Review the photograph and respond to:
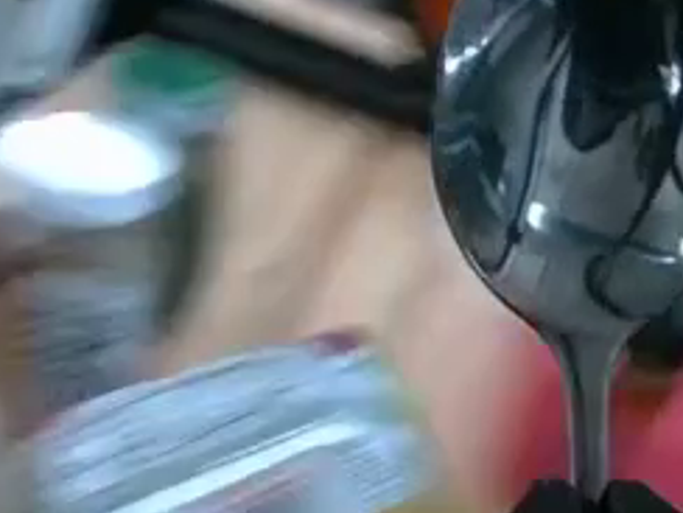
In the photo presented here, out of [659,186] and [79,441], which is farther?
[79,441]

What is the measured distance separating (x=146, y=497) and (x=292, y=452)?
4.4 cm

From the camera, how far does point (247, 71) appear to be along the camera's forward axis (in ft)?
2.079

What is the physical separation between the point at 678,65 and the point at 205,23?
1.882 feet

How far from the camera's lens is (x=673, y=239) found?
0.343 ft

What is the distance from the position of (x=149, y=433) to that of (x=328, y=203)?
24.9 centimetres

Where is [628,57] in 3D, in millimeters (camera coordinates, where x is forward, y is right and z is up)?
(107, 34, 24)

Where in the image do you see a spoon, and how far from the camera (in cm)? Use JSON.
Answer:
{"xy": [594, 91], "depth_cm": 10.8}

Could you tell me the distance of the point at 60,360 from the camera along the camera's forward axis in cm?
31.5

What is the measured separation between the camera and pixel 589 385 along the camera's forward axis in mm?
105

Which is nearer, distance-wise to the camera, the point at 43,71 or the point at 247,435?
the point at 247,435

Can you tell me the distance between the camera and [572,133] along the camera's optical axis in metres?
0.108

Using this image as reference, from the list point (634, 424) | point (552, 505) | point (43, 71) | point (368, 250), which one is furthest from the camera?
point (43, 71)

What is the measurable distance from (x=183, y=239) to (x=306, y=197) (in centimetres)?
15.7

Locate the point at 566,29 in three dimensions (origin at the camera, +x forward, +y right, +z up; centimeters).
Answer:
(10.9, 2.7, 2.7)

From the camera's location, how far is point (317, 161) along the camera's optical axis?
0.560m

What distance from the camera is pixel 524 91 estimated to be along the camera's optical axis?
11.0cm

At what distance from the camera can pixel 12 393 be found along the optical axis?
23.2cm
